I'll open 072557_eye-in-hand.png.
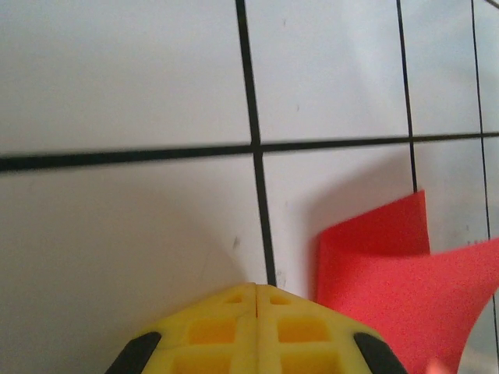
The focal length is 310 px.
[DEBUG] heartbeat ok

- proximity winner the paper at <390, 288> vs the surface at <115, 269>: The surface at <115, 269>
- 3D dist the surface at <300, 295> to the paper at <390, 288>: 5.0 cm
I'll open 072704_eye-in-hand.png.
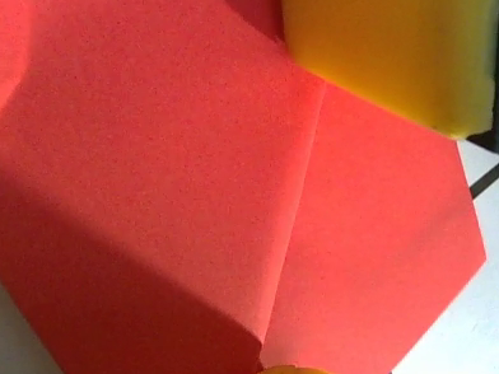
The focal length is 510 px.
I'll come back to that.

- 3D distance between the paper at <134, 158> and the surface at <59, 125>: 1.1 cm
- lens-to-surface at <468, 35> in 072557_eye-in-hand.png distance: 20.3 cm
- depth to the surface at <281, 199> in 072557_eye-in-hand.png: 10.5 cm
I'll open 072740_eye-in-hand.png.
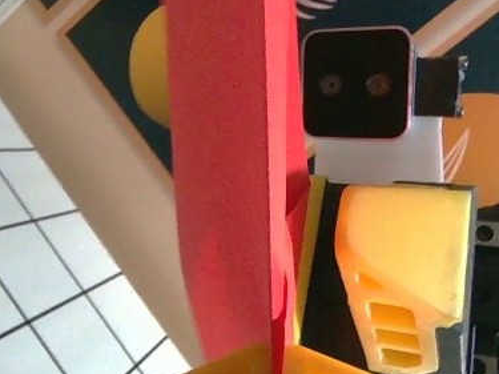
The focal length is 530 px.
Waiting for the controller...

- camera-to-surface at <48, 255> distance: 58.4 cm
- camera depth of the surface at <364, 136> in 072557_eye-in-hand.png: 13.3 cm
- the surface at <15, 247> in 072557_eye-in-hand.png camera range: 6.3 cm
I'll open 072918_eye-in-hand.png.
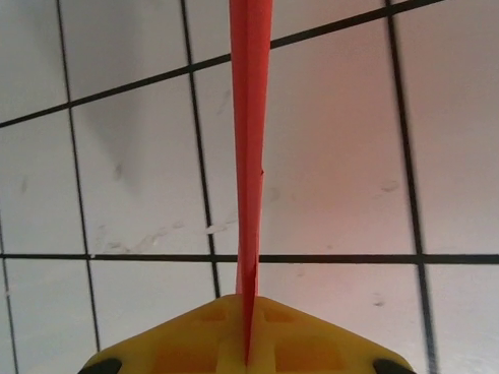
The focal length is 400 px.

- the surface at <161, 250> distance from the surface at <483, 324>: 15.6 cm
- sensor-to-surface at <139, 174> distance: 23.1 cm
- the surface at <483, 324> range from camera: 15.5 cm
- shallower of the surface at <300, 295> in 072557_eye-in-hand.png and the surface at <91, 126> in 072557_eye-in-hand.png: The surface at <91, 126> in 072557_eye-in-hand.png
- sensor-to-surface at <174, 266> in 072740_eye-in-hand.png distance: 73.0 cm
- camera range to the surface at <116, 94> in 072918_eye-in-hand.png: 23.5 cm
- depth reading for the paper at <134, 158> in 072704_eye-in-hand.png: 7.5 cm
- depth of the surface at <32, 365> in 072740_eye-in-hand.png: 47.1 cm
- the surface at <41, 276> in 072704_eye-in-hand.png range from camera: 6.9 cm
